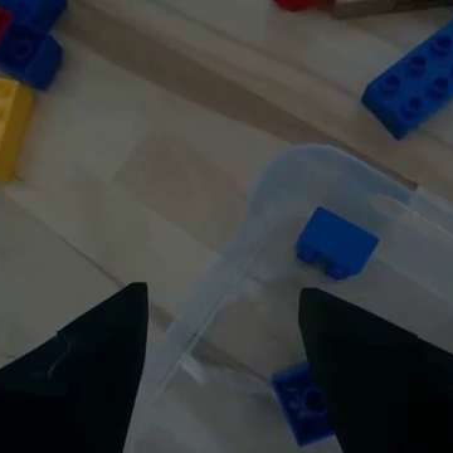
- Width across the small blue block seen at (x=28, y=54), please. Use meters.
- 0.039 meters
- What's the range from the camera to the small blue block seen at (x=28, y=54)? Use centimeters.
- 25.7 centimeters
